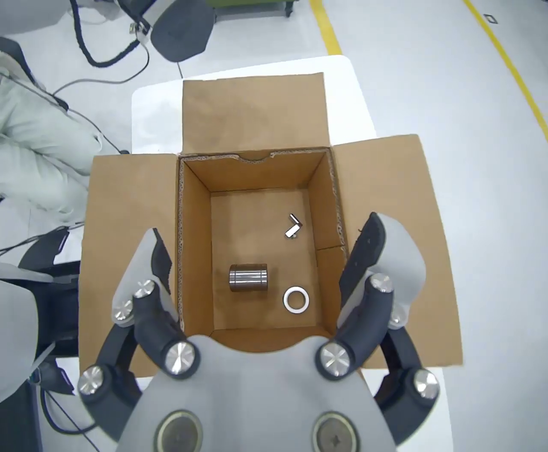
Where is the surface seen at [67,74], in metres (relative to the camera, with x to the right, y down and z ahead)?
(-1.256, -0.923, 1.175)

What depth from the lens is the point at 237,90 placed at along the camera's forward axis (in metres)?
0.311

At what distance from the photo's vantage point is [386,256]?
0.076 m

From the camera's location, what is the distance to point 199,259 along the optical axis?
1.174 ft

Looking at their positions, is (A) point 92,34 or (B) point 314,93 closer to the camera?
(B) point 314,93

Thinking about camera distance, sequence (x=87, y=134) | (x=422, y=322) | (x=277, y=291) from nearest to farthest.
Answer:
(x=422, y=322)
(x=277, y=291)
(x=87, y=134)

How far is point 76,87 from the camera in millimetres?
1158

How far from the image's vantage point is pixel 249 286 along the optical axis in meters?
0.370

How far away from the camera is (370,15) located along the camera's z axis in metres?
1.318

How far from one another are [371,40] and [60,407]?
2753 millimetres

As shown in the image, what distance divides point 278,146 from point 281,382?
29.1cm

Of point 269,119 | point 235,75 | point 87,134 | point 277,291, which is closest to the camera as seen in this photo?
point 269,119

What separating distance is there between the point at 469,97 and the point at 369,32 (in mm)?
811

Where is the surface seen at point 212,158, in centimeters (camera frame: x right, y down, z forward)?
(-8.2, -9.2, 31.2)

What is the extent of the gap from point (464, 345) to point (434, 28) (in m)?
2.133

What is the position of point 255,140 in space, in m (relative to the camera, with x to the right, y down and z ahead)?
(-0.016, -0.117, 0.303)

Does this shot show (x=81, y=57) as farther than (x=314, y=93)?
Yes

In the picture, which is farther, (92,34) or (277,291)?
(92,34)

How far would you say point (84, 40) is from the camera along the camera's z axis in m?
1.224

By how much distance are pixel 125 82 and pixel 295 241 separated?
146.1 cm

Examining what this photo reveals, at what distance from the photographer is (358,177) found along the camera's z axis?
28.5 cm

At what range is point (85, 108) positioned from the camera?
1132mm

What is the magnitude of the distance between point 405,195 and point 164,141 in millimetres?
509
